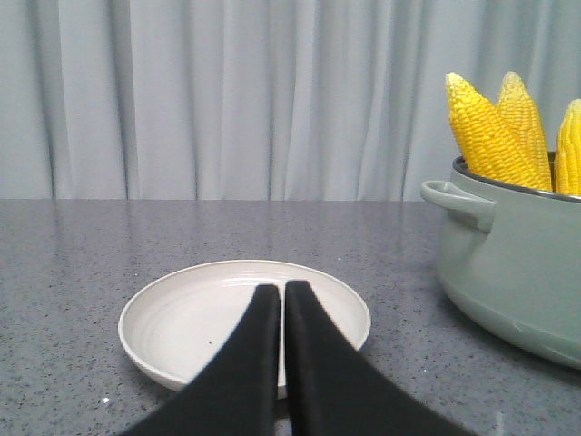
Where is the white plate left-right relative to the gripper fingers, and how far?
a: 8.4 centimetres left
b: 8.4 centimetres right
a
What's the spacing between the jaw tips and the corn at (487, 141)?
a: 104.0 centimetres
b: 32.6 centimetres
c: 185.7 centimetres
d: 58.2 centimetres
b
What's the remaining forward stroke to the white plate?
a: 12.7 centimetres
b: 21.0 centimetres
b
How should the TCP move vertically in its camera image, up or down, to point straight at the white plate?
a: down
b: up
a
